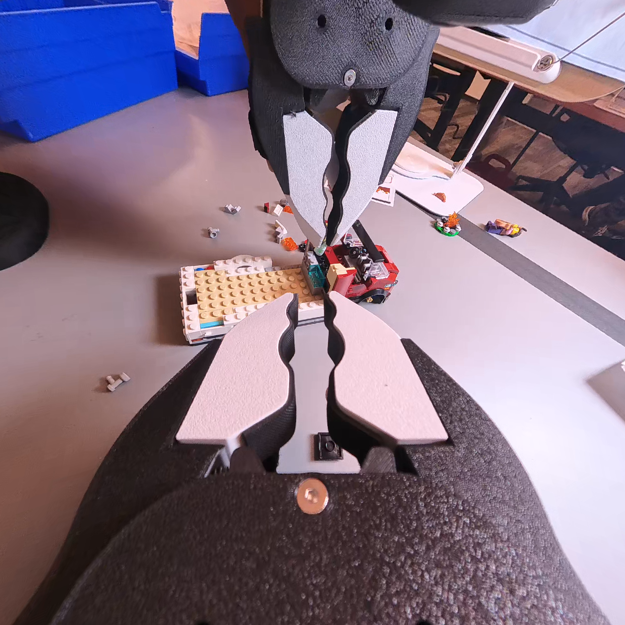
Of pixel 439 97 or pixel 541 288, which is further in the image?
pixel 439 97

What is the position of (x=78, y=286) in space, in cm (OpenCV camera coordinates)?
(-18.7, -2.1, 20.9)

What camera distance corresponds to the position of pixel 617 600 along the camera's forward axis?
0.498 ft

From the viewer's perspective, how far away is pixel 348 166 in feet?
0.514

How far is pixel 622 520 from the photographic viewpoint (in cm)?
17.7

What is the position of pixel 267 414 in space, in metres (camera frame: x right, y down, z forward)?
(-0.012, 0.027, 0.068)

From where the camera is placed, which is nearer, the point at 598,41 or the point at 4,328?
the point at 4,328

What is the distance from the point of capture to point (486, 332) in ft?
0.832

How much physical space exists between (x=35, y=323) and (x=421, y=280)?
13.03 inches

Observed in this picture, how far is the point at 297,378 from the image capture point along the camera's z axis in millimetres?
197

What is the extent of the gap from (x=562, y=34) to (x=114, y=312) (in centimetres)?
45.6

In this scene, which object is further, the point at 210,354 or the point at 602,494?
the point at 602,494

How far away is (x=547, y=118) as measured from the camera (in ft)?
3.928

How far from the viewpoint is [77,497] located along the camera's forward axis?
138 mm

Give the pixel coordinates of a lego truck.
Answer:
(287, 287)

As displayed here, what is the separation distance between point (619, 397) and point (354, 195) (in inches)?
11.78

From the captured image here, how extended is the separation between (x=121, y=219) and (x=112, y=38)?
0.265 metres

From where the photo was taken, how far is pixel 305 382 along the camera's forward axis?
0.196m
